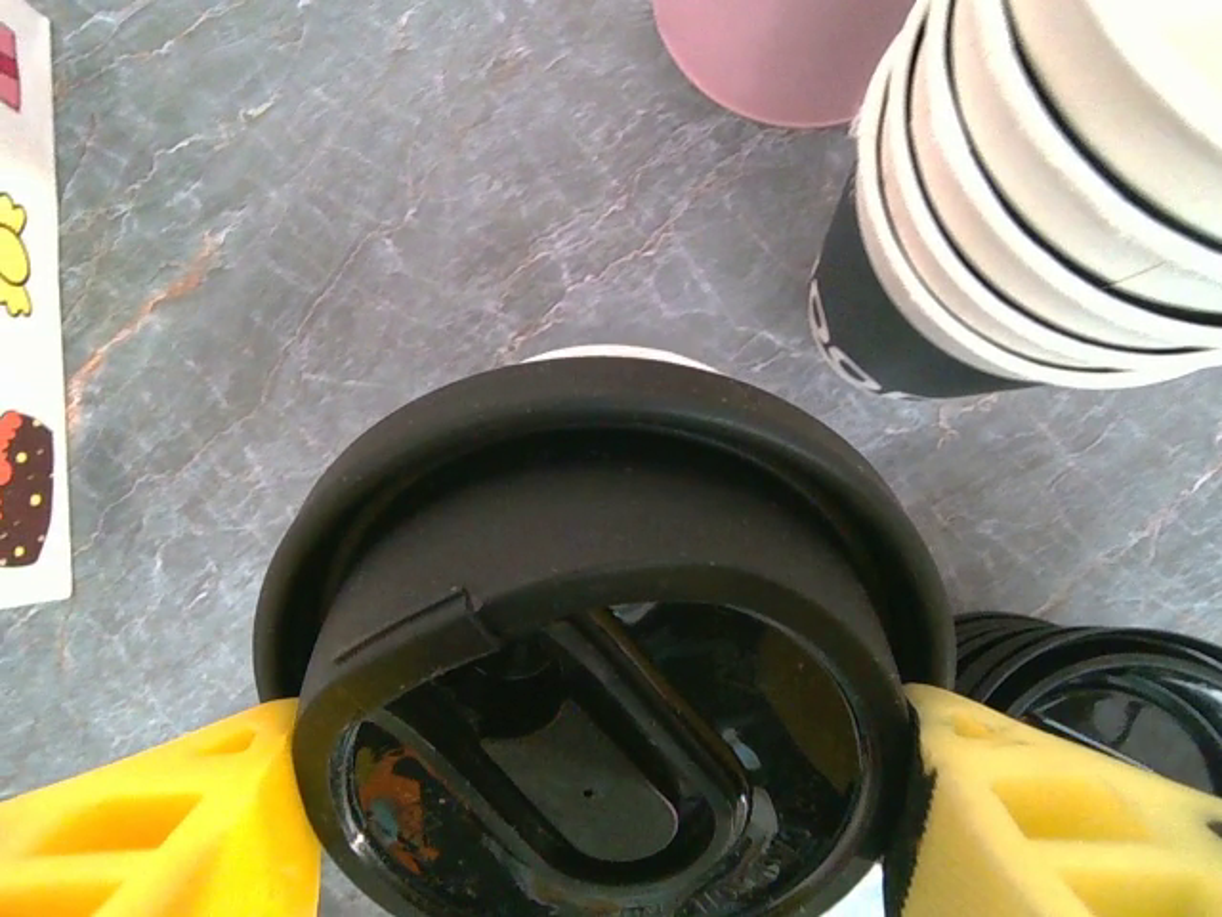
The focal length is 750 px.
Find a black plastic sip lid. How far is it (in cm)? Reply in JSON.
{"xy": [604, 734], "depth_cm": 8.1}
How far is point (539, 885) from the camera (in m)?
0.090
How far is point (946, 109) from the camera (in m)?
0.111
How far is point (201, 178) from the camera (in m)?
0.268
